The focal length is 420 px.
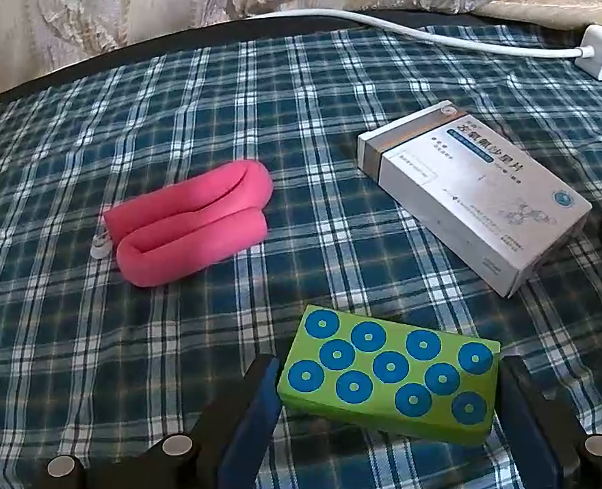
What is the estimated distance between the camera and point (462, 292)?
0.162 m

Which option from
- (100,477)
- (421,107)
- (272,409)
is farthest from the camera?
(421,107)

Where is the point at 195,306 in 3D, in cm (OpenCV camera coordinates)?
(-4.4, 2.5, 16.8)

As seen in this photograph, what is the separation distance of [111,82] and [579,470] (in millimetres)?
367

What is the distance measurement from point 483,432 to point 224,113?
0.225m

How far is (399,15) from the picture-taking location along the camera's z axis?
0.330m

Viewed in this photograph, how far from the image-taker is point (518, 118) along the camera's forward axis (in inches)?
9.33

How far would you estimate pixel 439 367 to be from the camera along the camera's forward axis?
108 mm

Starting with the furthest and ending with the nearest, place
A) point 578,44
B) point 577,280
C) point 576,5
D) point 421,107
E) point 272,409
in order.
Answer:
1. point 578,44
2. point 576,5
3. point 421,107
4. point 577,280
5. point 272,409

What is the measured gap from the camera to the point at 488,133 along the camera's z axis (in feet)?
0.638

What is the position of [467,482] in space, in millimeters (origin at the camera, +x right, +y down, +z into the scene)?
(51, 78, 113)

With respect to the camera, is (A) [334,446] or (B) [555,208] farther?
(B) [555,208]

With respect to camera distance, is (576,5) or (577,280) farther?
(576,5)

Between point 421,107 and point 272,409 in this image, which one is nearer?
point 272,409

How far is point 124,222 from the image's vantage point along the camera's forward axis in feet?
0.561

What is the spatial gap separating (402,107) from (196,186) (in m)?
0.138

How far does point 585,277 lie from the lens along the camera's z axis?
15.9 centimetres

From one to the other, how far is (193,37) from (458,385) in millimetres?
348

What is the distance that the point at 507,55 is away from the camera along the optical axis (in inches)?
11.61

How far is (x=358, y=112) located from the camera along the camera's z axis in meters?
0.245

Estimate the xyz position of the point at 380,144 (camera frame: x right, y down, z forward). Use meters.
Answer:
(0.036, -0.047, 0.193)

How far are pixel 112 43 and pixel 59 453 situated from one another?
0.352m

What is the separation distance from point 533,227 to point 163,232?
6.07 inches
